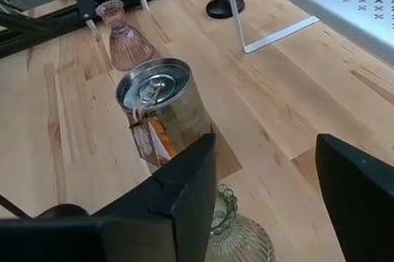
Report the distance the greenish cup at pixel (x=237, y=235) lies ahead of the fingertips along the gripper's heading. Use cm. Leave out the unit.
8.7
right shift needed to reach the greenish cup at pixel (x=237, y=235)?
no
Find the gripper-frame vertical offset from the pointing axis to the greenish cup at pixel (x=237, y=235). Use cm. Leave out the unit. Positive means up.
-12.5
